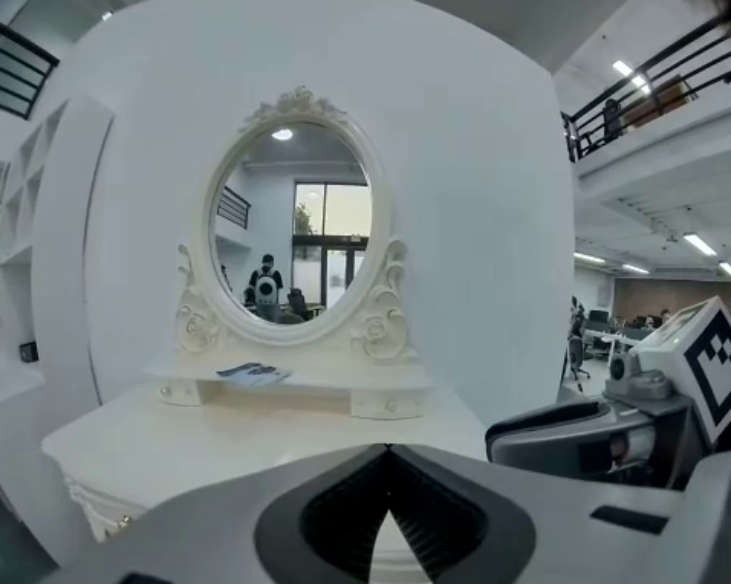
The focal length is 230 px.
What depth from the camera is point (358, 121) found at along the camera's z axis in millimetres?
585

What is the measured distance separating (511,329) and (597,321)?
5592 mm

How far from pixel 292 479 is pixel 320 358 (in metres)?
0.55

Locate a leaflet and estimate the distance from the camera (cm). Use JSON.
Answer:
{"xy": [251, 375], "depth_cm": 47.6}

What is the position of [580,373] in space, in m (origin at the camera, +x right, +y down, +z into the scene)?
(3.859, 1.352, 2.929)

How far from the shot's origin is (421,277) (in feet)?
1.99

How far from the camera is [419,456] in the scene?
78 millimetres

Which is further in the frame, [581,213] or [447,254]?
[581,213]

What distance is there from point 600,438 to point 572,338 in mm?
4161

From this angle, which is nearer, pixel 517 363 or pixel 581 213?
pixel 517 363

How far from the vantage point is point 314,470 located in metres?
0.07

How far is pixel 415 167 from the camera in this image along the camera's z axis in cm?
59.9

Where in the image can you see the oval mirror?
(292, 237)

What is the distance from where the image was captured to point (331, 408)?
509 mm

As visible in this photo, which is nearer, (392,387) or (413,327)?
(392,387)

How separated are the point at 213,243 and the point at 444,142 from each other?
710 millimetres

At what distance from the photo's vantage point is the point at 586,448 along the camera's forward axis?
0.07 m

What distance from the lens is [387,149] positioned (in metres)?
0.59

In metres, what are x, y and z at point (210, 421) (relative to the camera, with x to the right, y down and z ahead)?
(-0.359, 0.274, 0.425)
